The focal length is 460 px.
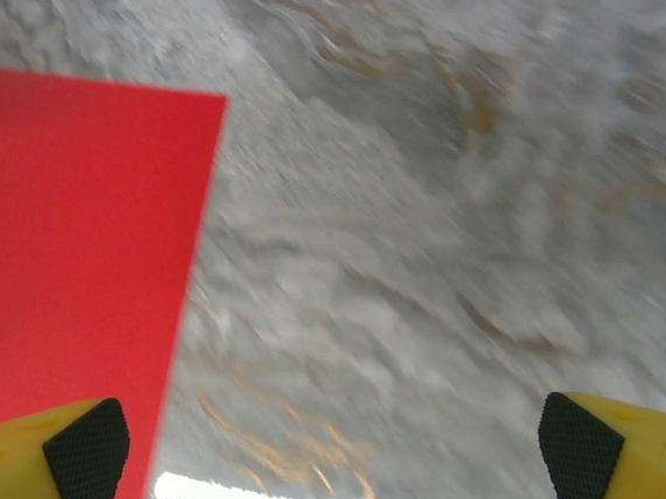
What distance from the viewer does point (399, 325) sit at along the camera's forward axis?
158 mm

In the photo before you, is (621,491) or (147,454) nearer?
(621,491)

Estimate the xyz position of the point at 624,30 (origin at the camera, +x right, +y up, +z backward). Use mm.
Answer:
(95, 71, -146)

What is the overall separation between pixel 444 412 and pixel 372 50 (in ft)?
0.428

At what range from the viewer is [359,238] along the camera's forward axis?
16.2 cm

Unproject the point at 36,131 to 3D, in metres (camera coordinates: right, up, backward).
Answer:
(-0.132, 0.053, -0.198)

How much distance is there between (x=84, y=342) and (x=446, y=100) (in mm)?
172

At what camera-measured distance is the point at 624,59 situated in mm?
146

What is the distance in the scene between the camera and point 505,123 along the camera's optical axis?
15.3 centimetres

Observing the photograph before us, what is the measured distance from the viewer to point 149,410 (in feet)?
0.583

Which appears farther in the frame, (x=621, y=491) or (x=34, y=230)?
(x=34, y=230)

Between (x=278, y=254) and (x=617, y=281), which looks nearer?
(x=617, y=281)

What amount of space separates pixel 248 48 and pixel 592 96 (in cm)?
12.5

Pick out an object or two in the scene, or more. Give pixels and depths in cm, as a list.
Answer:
- paper [65, 259]: 19.1 cm

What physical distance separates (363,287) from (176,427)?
92 millimetres

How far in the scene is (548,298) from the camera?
14.7 centimetres

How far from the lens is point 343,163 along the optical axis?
16.5 cm

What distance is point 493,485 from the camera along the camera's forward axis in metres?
0.148
